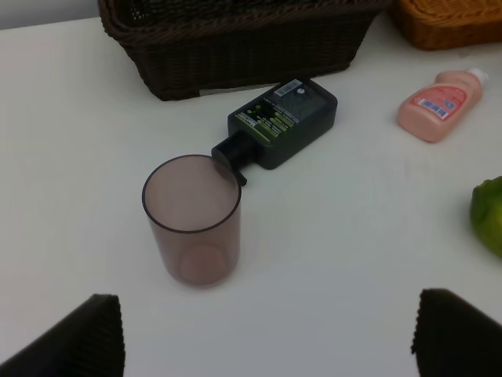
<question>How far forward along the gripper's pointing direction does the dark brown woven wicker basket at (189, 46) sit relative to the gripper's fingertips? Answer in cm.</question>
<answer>38.3</answer>
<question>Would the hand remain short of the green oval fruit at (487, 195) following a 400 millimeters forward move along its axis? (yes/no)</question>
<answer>no</answer>
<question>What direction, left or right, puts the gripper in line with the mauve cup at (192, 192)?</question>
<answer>left</answer>
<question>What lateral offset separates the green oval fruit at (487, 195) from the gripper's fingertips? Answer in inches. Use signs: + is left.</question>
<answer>-7.5</answer>
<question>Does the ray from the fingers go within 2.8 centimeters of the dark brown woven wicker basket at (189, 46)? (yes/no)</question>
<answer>no</answer>
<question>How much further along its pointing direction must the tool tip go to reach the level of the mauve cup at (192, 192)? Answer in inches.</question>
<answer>9.6</answer>
